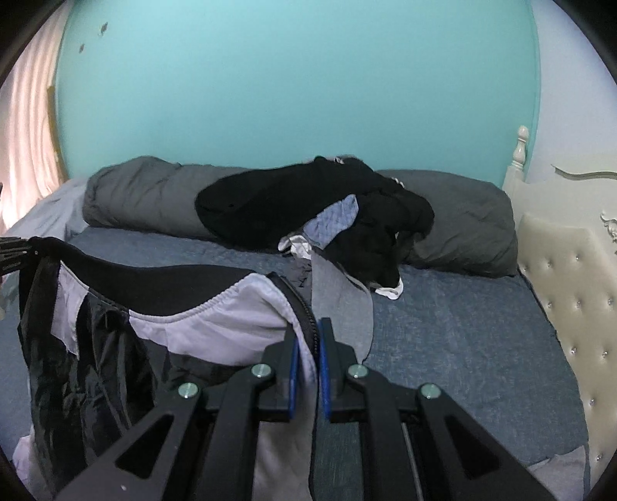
Estimate the distance between the camera and the spot at column 340, row 140. I need it in cm. Format: JSON
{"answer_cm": 80.2}
How distant is the spot at column 177, row 445 from the spot at column 400, row 258 (cm)? Format: JSON
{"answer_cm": 69.7}
How far from the camera would you say the spot at column 248, row 104 is (cm)? Format: JSON
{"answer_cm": 76.2}
Compared with the spot at column 300, row 326, is the spot at column 476, row 380 farther from the camera? Format: JSON
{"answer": true}
